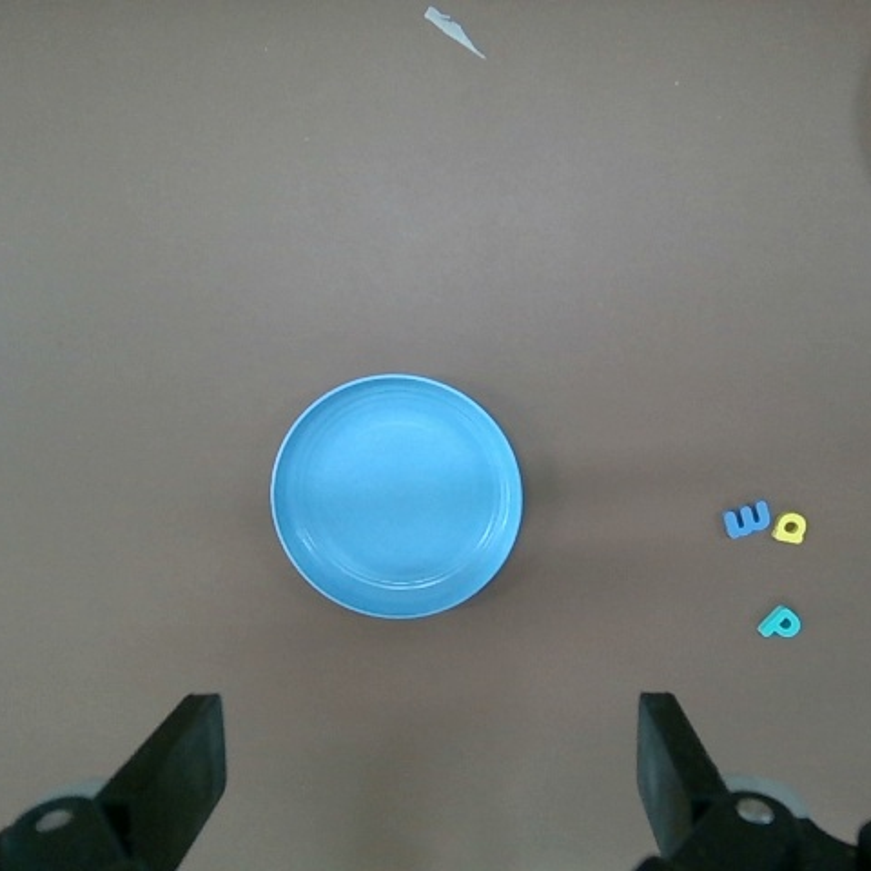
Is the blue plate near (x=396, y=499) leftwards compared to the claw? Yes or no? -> Yes.
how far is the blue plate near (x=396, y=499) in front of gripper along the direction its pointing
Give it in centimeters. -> 41.1
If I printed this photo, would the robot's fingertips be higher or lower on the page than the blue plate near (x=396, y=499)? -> Lower.
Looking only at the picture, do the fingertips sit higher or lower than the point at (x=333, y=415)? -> Lower.
